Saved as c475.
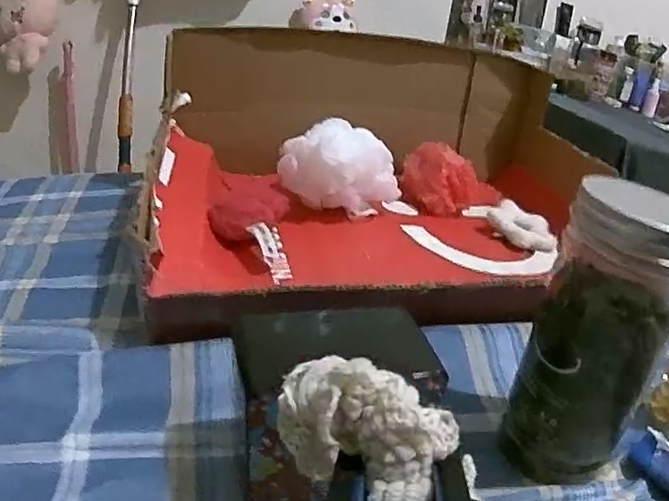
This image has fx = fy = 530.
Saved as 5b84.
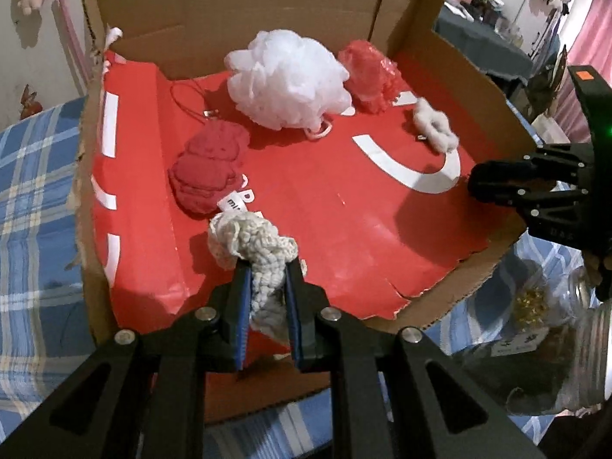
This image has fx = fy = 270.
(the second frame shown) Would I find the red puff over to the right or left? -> Left
